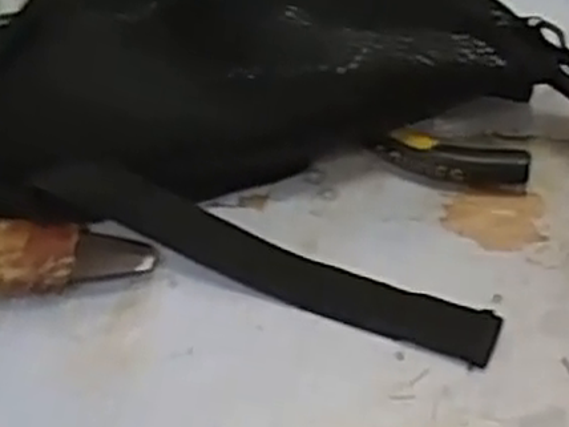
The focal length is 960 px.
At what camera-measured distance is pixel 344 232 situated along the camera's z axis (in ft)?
1.380

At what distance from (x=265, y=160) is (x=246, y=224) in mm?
30

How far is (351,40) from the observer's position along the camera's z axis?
42.7 cm

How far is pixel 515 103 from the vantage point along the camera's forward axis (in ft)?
1.507

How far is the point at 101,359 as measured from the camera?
38.9cm

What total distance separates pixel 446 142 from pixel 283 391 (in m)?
0.136

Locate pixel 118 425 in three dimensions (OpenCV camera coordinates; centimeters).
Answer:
(-6.3, 7.9, 36.8)

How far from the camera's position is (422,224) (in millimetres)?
423

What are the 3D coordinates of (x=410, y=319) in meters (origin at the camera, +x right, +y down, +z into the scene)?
(0.050, 0.042, 0.390)

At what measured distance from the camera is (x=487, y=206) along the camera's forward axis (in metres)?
0.425

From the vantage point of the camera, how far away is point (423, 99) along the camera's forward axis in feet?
1.389

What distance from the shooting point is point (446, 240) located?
416mm

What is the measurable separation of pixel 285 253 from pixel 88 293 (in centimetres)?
8.5

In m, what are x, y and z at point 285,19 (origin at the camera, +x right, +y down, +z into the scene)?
(0.000, -0.087, 0.422)

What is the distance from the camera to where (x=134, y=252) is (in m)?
0.415

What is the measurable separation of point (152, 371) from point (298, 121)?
12.2 centimetres

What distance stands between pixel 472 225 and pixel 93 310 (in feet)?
0.545

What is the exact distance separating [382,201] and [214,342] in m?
0.101
